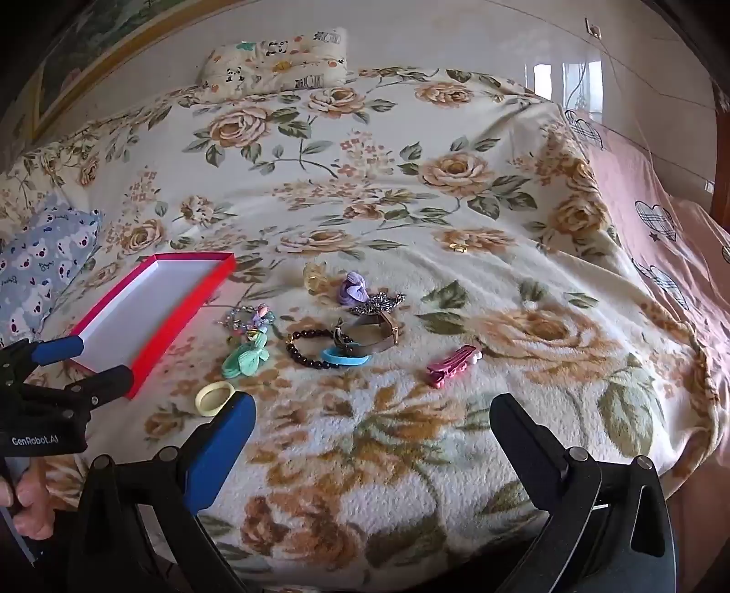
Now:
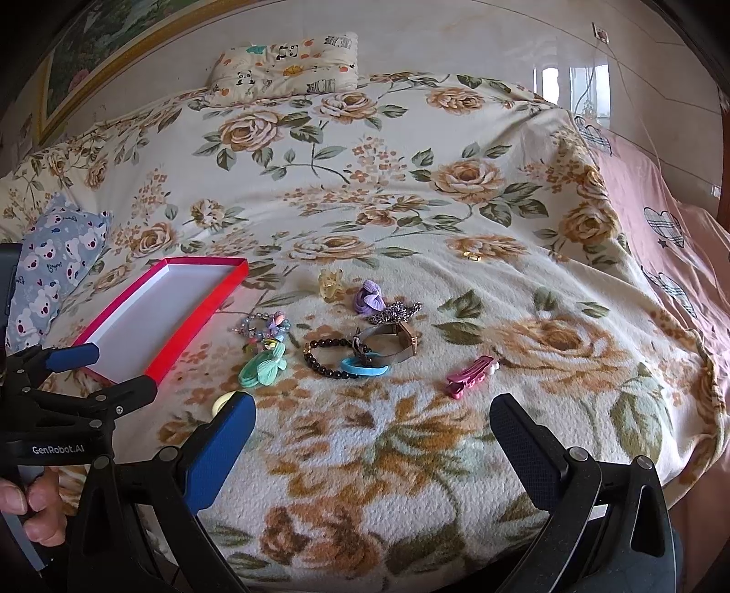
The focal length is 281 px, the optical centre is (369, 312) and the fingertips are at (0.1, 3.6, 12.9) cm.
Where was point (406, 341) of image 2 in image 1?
[387, 331]
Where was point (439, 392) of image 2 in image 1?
[419, 381]
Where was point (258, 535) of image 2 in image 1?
[239, 525]
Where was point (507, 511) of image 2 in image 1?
[489, 503]
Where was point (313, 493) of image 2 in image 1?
[291, 483]
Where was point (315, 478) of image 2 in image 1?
[294, 467]
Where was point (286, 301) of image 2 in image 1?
[271, 294]
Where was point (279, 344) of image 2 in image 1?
[262, 335]
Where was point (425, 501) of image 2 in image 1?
[404, 492]
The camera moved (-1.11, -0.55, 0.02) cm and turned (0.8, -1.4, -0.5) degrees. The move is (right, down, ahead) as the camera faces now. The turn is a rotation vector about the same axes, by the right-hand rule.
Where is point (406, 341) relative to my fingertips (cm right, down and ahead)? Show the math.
Same point in image 1: (387, 331)
Lens distortion: small
With the camera's turn undone = (387, 331) rotated by (-0.8, 1.4, 0.5) degrees = (394, 335)
Disparity in x = 394 − 406 = -12 px
Pixels from centre = 394 − 369 = 25 px
Depth = (focal length × move right − pixels from centre × move ahead) ÷ disparity = (281 × (-1.11) − 25 × 0.02) ÷ (-12) = (-311.91 − 0.5) ÷ (-12) = -312.41 ÷ (-12) = 26.0 cm
Right of the camera = (x − centre x) × depth ÷ focal length = (406 − 369) × 26.0 ÷ 281 = 3.4 cm
Down from the camera = (y − centre y) × depth ÷ focal length = (341 − 312) × 26.0 ÷ 281 = 2.7 cm
Offset = (right, down, depth) − fingertips = (3.4, 2.7, 26.0) − (0.1, 3.6, 12.9) = (3.3, -0.9, 13.1) cm
Between the fingers? no
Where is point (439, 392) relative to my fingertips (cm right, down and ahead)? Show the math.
Same point in image 1: (419, 381)
Lens distortion: too large to triangulate
Estimated depth ≈ 21.3 cm
Right of the camera ≈ 5.5 cm
Down from the camera ≈ 6.3 cm
Offset = (right, down, depth) − fingertips = (5.5, 6.3, 21.3) − (0.1, 3.6, 12.9) = (5.4, 2.7, 8.4) cm
Between the fingers? no
